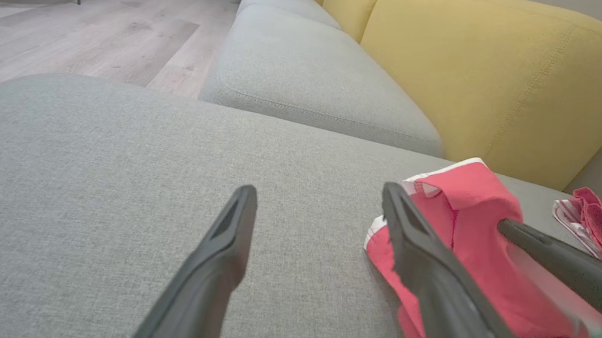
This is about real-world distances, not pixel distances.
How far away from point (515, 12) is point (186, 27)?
196.0 centimetres

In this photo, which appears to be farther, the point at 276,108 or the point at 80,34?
the point at 80,34

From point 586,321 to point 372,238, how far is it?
0.490ft

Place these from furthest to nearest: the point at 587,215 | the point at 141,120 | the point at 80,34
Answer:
the point at 80,34
the point at 587,215
the point at 141,120

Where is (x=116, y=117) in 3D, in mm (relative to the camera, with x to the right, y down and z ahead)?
(-201, -56, 354)

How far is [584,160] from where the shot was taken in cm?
70.7

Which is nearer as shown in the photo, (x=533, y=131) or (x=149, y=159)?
(x=149, y=159)

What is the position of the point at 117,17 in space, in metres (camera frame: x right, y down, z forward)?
(-1.053, -0.873, 1.839)

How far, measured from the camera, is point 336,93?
2.269ft

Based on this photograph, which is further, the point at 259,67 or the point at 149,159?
the point at 259,67

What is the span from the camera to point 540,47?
60.0 cm

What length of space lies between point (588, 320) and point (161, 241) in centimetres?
28.5

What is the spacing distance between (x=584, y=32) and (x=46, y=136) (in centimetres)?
85.9

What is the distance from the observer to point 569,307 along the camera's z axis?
0.599 feet

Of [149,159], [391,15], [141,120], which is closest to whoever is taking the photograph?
[149,159]

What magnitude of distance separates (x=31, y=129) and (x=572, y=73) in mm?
843

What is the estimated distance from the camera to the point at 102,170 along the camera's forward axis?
0.277 metres

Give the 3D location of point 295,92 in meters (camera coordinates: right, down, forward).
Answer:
(-0.011, -0.156, 0.651)

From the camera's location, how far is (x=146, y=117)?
1.214 ft

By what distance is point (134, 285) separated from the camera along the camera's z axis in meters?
0.203

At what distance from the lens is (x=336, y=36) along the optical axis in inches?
49.97

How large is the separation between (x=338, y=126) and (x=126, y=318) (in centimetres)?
53.7

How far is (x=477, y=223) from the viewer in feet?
0.696
